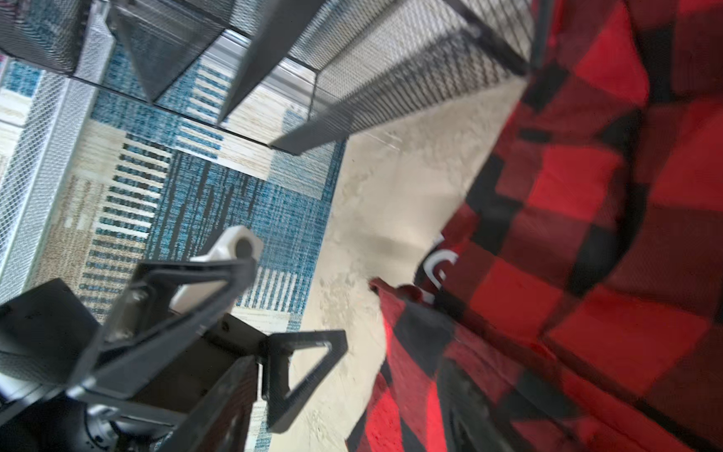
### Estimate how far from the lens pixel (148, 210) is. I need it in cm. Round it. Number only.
40

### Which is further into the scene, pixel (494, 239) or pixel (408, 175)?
pixel (408, 175)

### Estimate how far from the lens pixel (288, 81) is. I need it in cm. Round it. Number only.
44

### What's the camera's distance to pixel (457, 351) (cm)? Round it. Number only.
13

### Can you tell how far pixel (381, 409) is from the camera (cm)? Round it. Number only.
20

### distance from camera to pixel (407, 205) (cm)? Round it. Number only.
30

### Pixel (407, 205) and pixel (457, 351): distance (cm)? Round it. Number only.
18

